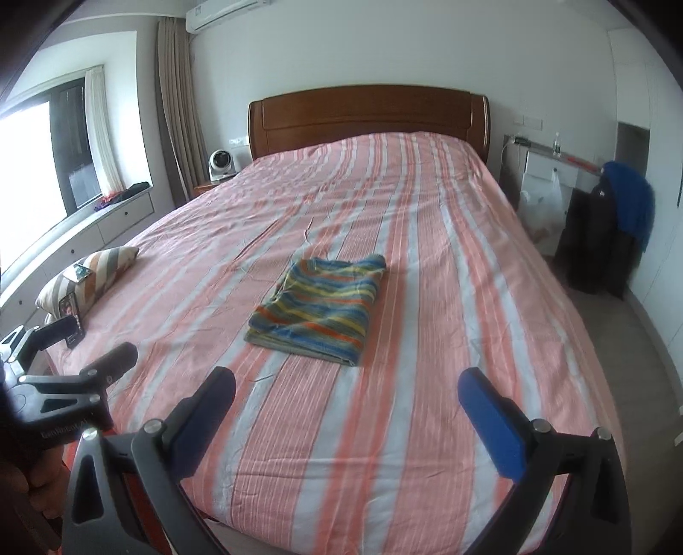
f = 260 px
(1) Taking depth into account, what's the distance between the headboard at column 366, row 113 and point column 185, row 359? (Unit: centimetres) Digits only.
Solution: 184.3
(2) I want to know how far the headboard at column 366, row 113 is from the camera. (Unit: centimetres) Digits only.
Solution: 153.1
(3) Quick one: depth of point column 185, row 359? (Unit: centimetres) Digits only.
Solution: 40.5
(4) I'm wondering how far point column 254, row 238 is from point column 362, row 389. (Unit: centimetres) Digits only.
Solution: 58.1
